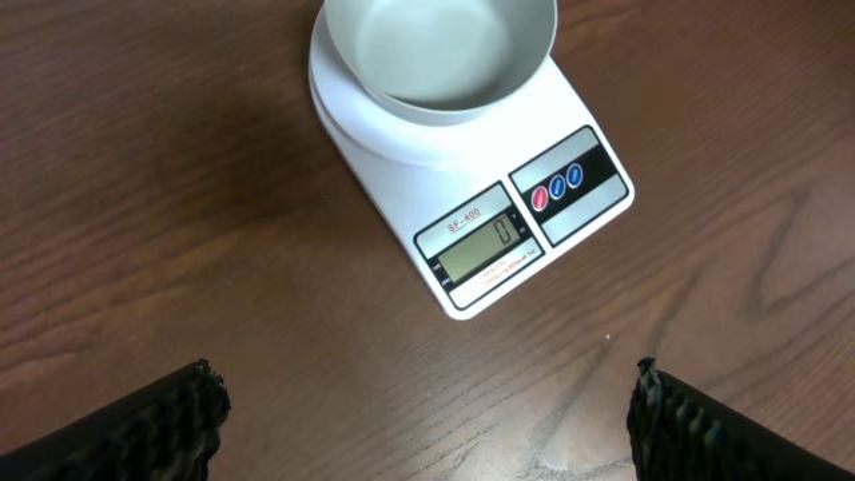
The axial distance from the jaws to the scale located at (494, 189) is 18.9 cm.
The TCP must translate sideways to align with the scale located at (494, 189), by 4.0 cm right.
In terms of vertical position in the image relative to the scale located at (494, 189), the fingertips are further down.
